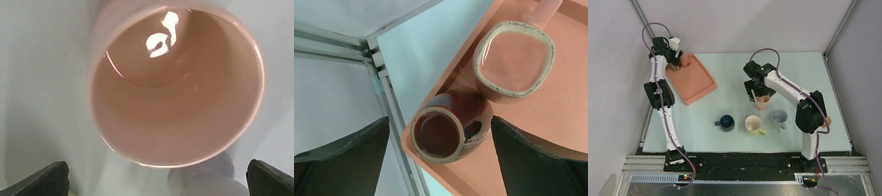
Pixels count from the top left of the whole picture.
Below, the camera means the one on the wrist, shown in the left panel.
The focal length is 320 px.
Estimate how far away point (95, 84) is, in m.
0.146
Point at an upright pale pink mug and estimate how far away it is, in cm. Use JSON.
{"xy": [176, 84], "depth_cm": 23.5}
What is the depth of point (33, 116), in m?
0.243
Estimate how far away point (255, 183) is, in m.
0.141
